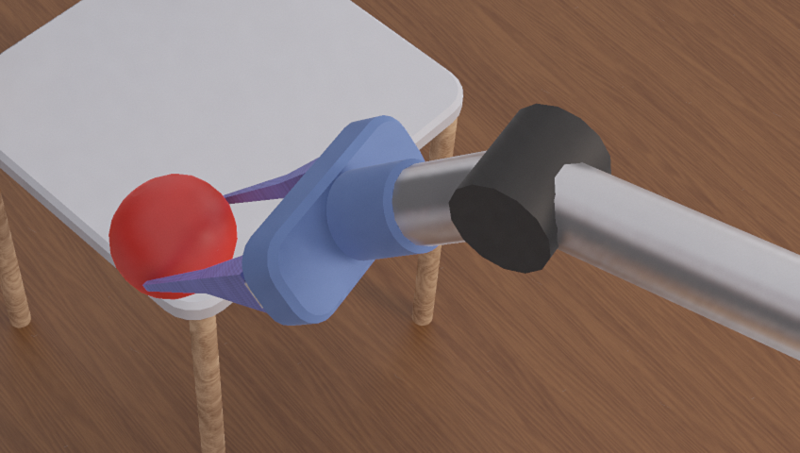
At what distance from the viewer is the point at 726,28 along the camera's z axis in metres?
2.531

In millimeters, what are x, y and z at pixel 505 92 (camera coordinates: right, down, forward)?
(159, -201, 2427)

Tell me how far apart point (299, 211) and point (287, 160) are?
0.952 m

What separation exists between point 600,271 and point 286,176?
1.387 metres

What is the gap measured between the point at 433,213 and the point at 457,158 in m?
0.029

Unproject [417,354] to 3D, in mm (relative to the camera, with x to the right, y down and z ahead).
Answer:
(23, 170, 2144)

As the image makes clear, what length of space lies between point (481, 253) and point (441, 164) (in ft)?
0.158

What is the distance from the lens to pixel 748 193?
7.665 ft

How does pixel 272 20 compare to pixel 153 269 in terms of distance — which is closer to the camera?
pixel 153 269

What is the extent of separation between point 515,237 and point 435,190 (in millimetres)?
53

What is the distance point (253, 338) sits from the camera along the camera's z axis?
7.040ft

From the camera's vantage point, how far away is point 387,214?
771mm

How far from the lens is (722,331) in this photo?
2192 mm

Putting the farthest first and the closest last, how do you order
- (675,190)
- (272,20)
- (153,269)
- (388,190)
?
(675,190) > (272,20) > (153,269) > (388,190)

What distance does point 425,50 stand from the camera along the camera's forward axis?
247.0 centimetres

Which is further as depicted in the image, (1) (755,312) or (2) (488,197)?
(2) (488,197)

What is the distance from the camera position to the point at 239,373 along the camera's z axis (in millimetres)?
2113

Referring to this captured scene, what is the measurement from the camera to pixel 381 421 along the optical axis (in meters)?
2.081

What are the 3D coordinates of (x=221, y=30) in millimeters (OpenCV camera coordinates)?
(-205, -225, 1849)

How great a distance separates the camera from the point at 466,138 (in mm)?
2371

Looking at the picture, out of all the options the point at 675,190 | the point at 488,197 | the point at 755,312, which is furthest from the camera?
the point at 675,190

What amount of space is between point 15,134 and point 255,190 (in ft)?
2.941
